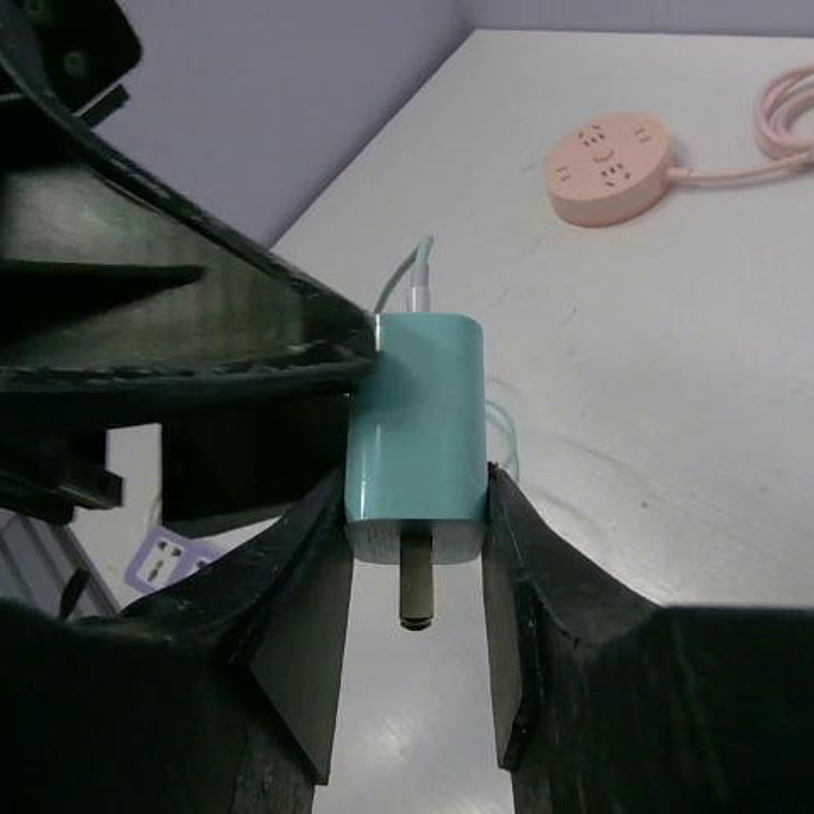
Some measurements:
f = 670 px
The width across the round pink socket hub works out to 10cm.
The distance between the lens and the round pink socket hub is 51cm.
The estimated distance from the plug @ (x=416, y=423) to the round pink socket hub @ (x=618, y=165) is 46cm.
